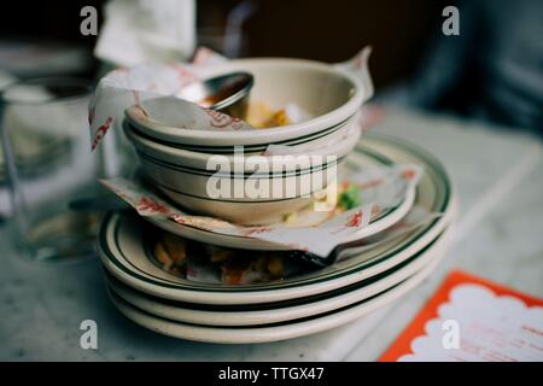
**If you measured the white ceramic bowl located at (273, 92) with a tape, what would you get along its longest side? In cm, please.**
about 17.9 cm

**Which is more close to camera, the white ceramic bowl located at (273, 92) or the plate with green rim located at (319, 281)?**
the plate with green rim

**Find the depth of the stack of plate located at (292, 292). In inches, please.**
about 19.2 in

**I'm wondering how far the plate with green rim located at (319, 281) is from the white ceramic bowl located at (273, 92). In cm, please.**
about 20.7 cm

